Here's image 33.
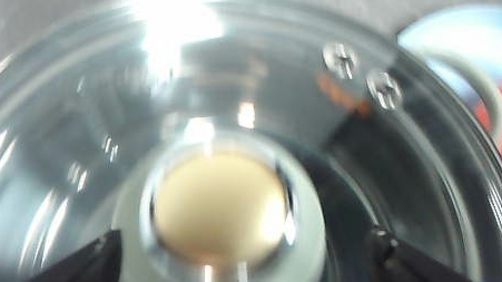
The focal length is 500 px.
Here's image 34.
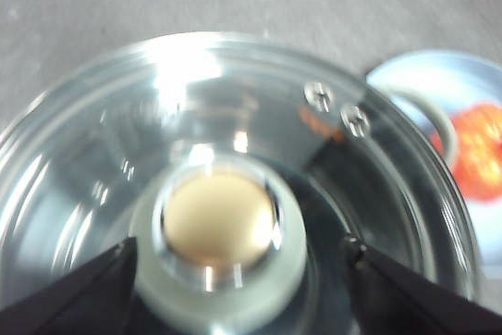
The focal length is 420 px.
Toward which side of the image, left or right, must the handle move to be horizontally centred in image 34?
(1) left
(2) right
1
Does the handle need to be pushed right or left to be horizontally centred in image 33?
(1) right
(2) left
2
